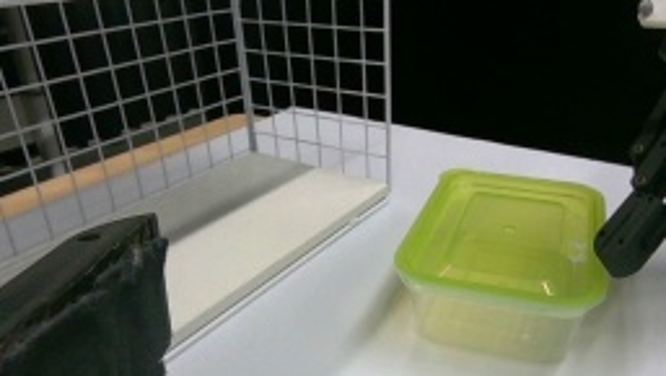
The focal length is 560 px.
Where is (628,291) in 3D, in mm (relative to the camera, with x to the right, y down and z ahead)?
(191, 67, 344)

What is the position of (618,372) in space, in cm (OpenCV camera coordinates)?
(15.1, 9.7, 27.9)

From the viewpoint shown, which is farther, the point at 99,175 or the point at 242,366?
the point at 99,175

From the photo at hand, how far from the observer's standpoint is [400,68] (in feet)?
2.830

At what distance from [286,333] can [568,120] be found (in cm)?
58.2

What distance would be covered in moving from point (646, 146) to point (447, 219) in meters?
0.140

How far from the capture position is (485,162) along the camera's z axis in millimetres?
553

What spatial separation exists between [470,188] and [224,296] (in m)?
0.190

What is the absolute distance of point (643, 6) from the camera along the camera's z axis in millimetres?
259

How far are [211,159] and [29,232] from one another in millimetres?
180

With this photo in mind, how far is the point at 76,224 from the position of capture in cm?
43.3

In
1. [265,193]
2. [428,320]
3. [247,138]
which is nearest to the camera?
[428,320]

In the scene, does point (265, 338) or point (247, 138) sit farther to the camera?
point (247, 138)

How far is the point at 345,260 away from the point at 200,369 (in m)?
0.131

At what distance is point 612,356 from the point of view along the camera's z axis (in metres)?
0.290

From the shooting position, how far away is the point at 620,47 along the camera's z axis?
69.3 centimetres

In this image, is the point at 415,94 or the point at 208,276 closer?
the point at 208,276

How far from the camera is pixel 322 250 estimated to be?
41.1 centimetres

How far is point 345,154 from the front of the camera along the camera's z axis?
0.567m

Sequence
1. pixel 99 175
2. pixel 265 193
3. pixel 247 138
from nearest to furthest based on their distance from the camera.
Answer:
1. pixel 265 193
2. pixel 99 175
3. pixel 247 138

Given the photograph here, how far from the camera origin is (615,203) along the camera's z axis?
45.6 cm

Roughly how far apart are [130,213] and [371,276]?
0.198 m

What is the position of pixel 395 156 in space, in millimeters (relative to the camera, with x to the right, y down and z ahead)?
(64, -31, 575)
